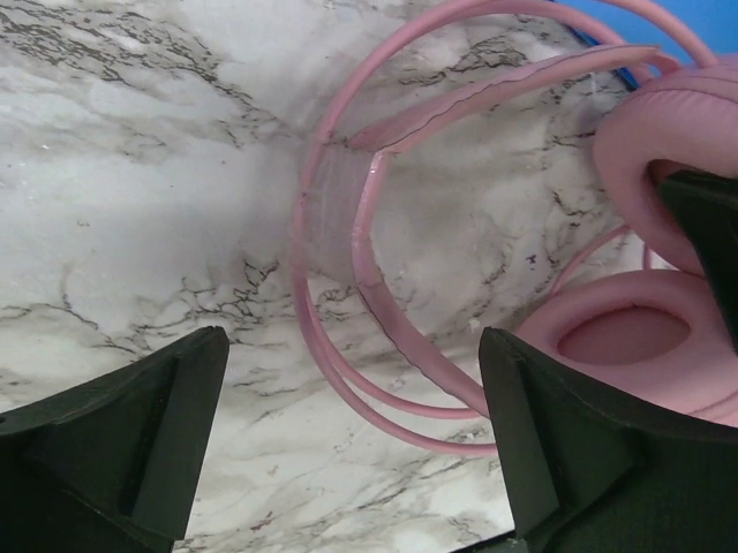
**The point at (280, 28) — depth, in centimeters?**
16.1 cm

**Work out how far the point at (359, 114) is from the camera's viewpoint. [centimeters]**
18.2 cm

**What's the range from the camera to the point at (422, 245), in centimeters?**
21.5 cm

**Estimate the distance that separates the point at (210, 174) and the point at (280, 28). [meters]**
0.059 m

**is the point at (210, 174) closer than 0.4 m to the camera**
yes

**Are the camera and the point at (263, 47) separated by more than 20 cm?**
no

